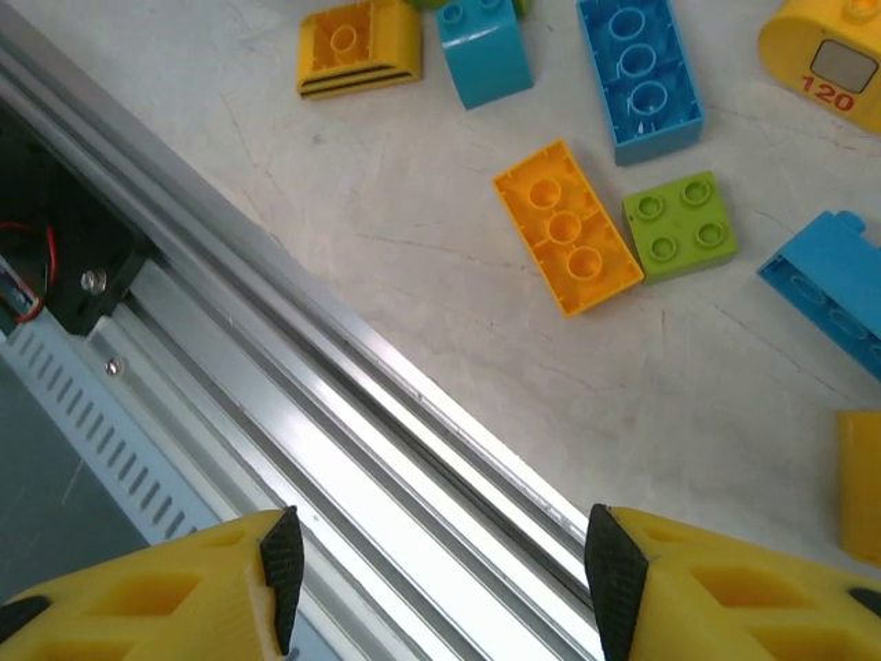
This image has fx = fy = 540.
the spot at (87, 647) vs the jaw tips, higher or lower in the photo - Lower
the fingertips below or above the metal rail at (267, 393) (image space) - Below
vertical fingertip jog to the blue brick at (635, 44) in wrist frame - Up 80mm
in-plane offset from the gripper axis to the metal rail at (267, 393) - Left 84mm; down 72mm
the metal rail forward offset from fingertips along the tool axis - 157mm
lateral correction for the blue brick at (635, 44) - Right
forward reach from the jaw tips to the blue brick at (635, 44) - 161mm
